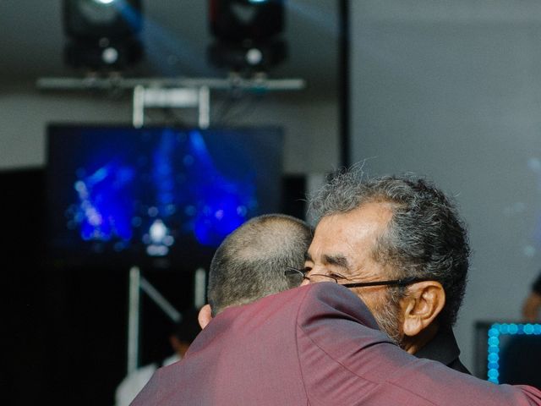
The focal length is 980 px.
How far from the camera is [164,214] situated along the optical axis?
4.31m

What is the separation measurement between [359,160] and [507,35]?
688mm

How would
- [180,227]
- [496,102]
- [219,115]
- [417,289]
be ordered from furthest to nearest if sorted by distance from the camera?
1. [219,115]
2. [180,227]
3. [496,102]
4. [417,289]

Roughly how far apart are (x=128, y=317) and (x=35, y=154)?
4.15 ft

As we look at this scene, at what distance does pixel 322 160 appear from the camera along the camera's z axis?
277 inches

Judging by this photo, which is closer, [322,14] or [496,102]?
[496,102]

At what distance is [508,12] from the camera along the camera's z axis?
11.4 ft

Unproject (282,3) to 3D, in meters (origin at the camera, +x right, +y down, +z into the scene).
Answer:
(0.05, -0.77, 3.76)

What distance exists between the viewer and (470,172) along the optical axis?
3.49m

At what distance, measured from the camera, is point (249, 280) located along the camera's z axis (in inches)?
53.0

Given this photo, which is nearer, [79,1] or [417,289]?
[417,289]

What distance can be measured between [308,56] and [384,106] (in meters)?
2.31

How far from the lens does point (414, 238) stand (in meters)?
1.33

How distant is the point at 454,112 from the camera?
3.52m

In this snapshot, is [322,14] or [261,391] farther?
[322,14]

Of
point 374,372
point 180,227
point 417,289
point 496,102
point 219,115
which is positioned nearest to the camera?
point 374,372

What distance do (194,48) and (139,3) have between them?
74.3 inches

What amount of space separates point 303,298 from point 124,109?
5.92 meters

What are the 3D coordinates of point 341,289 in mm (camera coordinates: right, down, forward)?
(68, 83, 937)

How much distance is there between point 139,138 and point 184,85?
4.77 ft

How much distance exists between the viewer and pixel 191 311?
3.61 m

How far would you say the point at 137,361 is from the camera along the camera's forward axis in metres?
5.39

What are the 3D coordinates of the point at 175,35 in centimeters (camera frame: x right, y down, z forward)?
(-53, -93, 543)
